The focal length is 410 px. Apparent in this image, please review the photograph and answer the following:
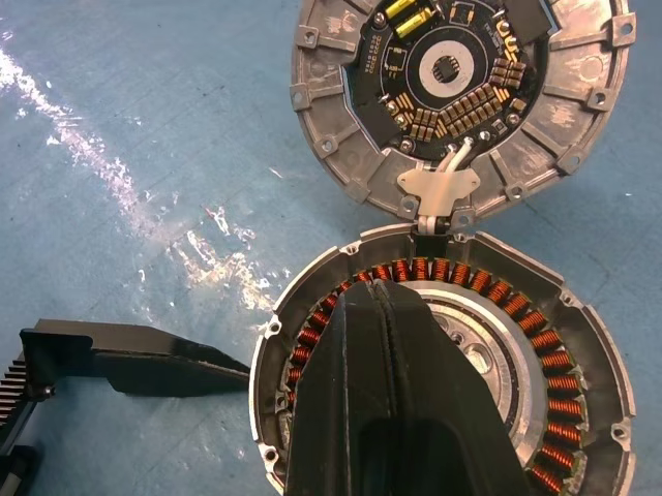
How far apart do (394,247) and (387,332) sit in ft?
0.21

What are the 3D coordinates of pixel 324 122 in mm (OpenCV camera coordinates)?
(-1, -41, 132)

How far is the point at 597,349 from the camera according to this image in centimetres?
11.1

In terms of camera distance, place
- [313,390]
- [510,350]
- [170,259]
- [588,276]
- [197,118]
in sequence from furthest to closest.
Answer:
[197,118] > [170,259] > [588,276] > [510,350] > [313,390]

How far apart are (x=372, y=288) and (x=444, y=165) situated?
56 millimetres

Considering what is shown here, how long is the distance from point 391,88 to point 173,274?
11.7cm

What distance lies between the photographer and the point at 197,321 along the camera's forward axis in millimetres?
164

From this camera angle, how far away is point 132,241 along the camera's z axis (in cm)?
19.0

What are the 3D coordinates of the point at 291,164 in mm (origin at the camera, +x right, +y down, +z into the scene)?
(-17, -40, 198)

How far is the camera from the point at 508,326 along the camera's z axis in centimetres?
12.2

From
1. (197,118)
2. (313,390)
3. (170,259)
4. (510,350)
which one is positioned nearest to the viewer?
(313,390)

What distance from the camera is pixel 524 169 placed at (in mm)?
125

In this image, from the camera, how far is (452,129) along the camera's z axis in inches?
5.06

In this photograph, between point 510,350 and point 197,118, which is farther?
point 197,118

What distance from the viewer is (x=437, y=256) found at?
13.5cm

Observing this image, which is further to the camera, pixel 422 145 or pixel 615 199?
pixel 615 199

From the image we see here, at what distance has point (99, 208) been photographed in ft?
0.67

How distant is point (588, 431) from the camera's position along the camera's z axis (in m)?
0.11

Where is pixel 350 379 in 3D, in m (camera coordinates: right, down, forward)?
(0.004, 0.020, 0.064)

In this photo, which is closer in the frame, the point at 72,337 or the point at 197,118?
the point at 72,337

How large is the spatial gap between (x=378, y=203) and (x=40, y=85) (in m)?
0.26

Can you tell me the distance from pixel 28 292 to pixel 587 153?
226 mm

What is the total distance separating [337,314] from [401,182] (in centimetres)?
6.2
